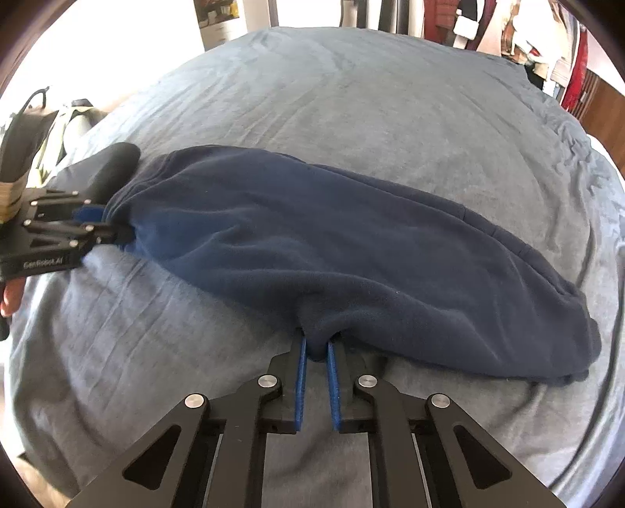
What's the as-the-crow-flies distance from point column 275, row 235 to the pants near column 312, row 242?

Looks like 24 mm.

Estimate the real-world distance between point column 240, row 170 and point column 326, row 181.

Roughly 67 mm.

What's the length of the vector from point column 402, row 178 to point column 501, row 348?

I get 173 mm.

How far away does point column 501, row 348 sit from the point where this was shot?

The depth is 123 mm.

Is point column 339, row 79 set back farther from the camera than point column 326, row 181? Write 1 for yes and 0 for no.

1

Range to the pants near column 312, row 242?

It's roughly 150 mm from the lens.

